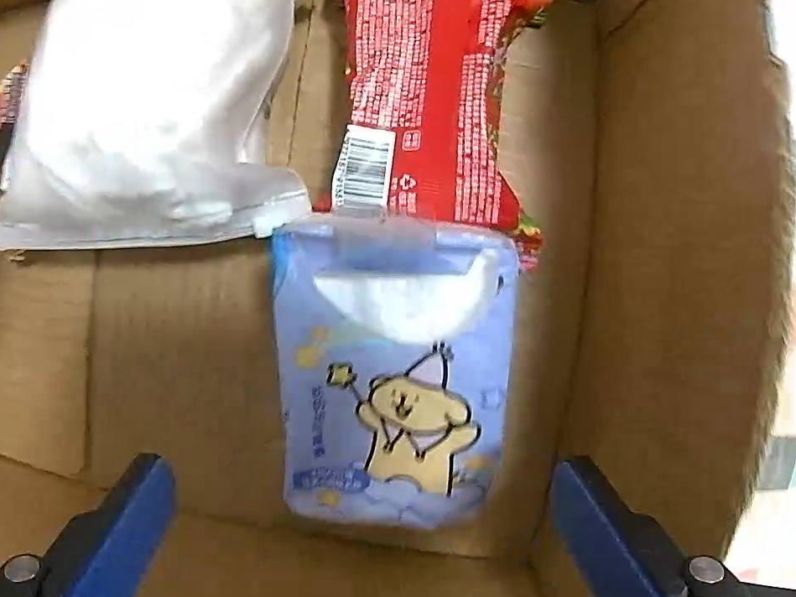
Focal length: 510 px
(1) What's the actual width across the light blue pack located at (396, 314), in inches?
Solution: 2.6 in wide.
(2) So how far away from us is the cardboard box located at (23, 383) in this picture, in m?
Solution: 0.199 m.
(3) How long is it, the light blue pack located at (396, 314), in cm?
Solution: My estimate is 9.4 cm.
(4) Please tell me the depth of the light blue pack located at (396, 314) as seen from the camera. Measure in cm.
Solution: Maybe 14.1 cm.
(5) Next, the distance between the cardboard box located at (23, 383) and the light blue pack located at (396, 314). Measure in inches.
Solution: 7.1 in
